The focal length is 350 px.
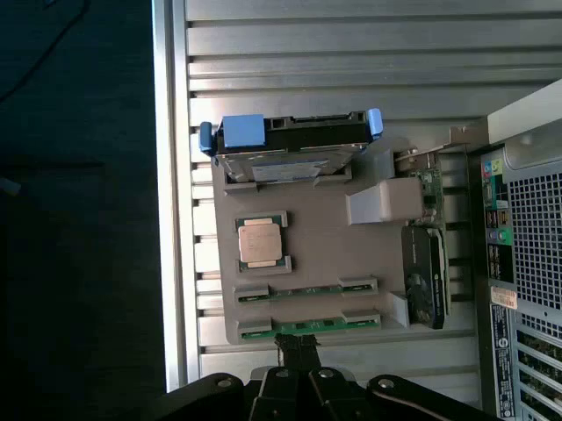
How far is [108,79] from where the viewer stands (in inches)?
48.24

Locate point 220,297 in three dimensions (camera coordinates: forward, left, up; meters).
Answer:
(0.366, 0.063, -0.088)

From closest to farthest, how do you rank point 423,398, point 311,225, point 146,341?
point 423,398
point 311,225
point 146,341

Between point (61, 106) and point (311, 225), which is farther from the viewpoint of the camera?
point (61, 106)

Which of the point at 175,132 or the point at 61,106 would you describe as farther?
the point at 61,106

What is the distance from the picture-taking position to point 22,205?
1205mm

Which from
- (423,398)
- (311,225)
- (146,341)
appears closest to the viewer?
(423,398)

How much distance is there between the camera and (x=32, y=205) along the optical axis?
1.204 metres

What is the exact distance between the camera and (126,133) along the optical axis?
1.213 meters

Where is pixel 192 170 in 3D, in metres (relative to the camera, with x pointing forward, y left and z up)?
(0.373, 0.094, 0.047)

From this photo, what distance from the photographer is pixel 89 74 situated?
1.228 metres

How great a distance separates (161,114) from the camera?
0.381 metres

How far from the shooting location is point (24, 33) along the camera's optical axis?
1.243m

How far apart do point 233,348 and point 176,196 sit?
0.572ft

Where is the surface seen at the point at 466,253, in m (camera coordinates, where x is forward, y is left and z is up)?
(0.372, -0.202, -0.043)

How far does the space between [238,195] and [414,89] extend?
9.19 inches

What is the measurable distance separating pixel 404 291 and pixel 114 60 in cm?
130.0

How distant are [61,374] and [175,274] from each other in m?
1.152

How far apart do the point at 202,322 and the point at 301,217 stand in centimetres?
15.3

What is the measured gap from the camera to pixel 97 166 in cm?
120.8

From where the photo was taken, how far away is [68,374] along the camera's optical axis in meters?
1.175

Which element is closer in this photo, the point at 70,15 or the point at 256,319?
the point at 256,319

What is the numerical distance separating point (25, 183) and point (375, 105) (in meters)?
1.299
